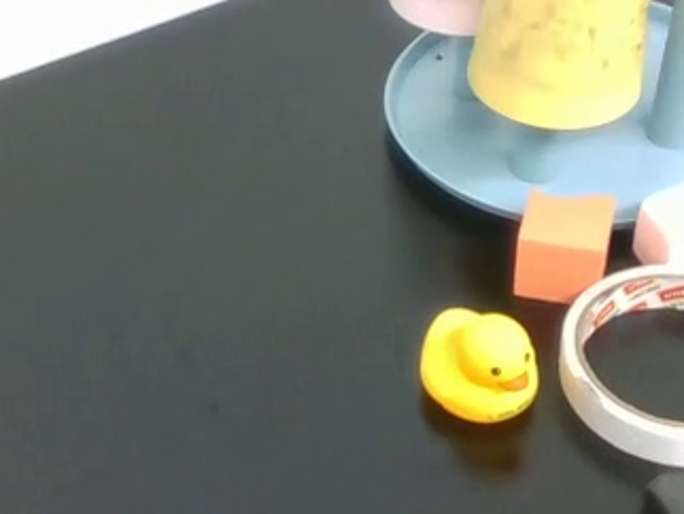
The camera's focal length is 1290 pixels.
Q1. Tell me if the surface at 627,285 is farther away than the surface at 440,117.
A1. Nope.

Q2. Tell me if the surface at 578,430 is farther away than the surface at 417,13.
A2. Nope.

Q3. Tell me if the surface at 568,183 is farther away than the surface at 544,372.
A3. Yep.

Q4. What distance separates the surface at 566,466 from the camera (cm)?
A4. 55.2

